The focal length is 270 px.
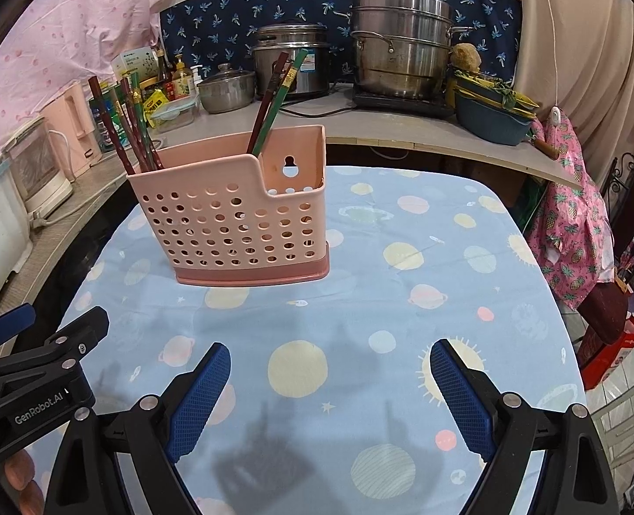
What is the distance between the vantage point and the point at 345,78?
91.8cm

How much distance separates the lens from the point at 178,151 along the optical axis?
241 millimetres

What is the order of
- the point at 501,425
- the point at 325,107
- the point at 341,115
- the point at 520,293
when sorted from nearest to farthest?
the point at 501,425 → the point at 520,293 → the point at 341,115 → the point at 325,107

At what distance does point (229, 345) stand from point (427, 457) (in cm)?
20.0

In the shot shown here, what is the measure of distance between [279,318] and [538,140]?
2.851 ft

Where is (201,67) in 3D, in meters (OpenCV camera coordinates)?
(-0.505, -0.822, 0.877)

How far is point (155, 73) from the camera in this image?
2.567 feet

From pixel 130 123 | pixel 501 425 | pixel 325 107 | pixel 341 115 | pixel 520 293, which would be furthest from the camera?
pixel 325 107

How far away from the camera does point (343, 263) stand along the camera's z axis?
0.986ft

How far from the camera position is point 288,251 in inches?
10.31

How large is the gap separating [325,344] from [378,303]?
0.224ft

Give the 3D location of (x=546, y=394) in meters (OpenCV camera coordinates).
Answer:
(0.221, 0.130, 0.165)

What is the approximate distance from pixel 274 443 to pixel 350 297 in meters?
0.156

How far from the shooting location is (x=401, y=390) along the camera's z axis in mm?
197

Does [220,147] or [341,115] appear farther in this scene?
[341,115]

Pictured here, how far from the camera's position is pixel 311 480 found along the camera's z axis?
0.497 feet

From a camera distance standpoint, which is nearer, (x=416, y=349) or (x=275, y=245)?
(x=416, y=349)

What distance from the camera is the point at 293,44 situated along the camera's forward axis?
0.598 meters

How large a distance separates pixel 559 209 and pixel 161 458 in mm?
903

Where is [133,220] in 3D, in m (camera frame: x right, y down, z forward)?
(-0.330, -0.070, 0.402)

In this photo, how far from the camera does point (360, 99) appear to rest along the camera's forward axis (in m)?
0.616

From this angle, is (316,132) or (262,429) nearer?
(262,429)

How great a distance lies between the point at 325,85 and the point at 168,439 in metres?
0.919
